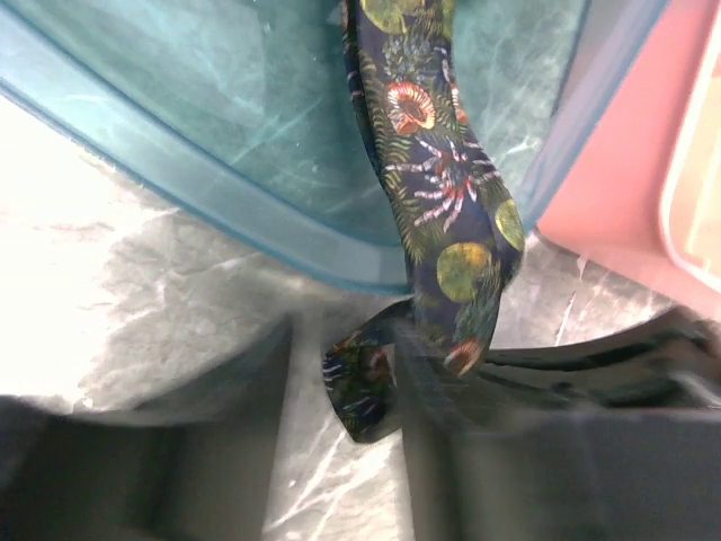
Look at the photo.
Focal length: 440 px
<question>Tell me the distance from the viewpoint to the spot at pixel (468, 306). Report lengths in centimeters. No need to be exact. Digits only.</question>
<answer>14</answer>
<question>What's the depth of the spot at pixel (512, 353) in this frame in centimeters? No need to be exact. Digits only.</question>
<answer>20</answer>
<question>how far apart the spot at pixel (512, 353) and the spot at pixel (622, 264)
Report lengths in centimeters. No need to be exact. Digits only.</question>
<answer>12</answer>
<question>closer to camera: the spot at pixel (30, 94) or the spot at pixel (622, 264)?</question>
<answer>spot at pixel (30, 94)</answer>
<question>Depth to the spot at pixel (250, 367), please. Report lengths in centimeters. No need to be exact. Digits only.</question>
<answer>10</answer>
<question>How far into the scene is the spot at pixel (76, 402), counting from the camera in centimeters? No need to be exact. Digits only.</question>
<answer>17</answer>
